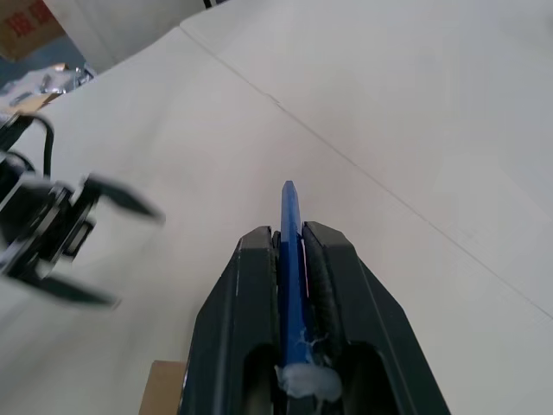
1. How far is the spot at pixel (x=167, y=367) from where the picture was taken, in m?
Maybe 0.210 m.
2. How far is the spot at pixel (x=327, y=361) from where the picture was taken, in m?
Maybe 0.061 m.
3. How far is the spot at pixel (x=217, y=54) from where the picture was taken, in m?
Maybe 0.537 m.
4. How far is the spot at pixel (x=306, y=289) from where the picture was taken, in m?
Maybe 0.075 m.
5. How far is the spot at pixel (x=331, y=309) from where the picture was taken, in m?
Maybe 0.063 m.
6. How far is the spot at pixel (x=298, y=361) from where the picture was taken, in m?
Maybe 0.060 m.
